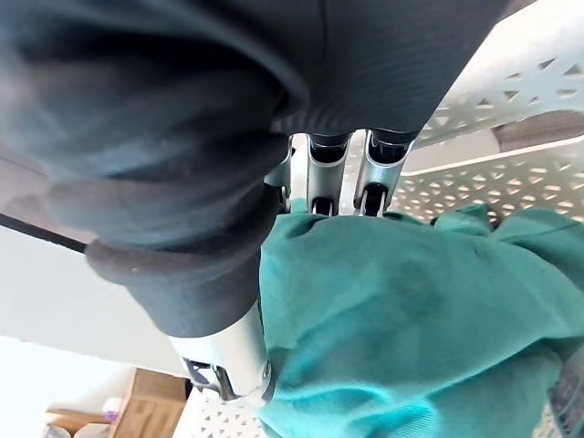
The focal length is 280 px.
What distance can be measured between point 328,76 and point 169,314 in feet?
0.219

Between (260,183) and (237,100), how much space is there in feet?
0.067

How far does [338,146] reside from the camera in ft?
0.414

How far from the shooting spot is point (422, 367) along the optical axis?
8.7 cm

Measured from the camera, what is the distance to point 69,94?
40mm

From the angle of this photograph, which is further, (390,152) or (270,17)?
(390,152)

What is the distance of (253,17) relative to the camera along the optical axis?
4.3cm

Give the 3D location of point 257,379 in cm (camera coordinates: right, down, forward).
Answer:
(-0.9, 4.7, 8.7)

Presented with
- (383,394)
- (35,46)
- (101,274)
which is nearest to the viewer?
(35,46)

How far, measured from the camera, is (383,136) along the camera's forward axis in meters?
0.106

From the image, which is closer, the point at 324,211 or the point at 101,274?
the point at 101,274

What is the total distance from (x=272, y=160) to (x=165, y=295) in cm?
4.0

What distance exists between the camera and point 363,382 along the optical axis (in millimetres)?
86

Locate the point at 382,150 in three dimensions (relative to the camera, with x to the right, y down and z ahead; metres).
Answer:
(0.041, -0.033, 0.115)

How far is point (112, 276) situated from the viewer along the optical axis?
0.200 feet

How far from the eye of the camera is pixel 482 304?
3.97 inches

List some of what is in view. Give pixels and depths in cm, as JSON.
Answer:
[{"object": "teal cloth", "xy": [411, 320], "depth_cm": 9.5}]

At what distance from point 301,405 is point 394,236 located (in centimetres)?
7.1
